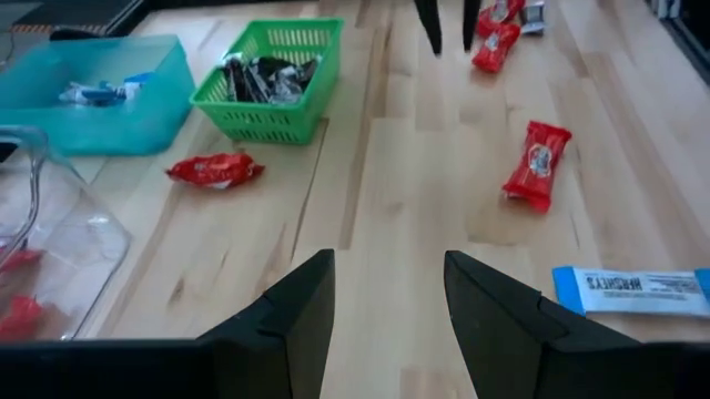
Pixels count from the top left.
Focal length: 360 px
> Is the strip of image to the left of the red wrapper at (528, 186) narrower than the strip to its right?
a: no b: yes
a
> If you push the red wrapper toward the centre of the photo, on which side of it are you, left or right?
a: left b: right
b
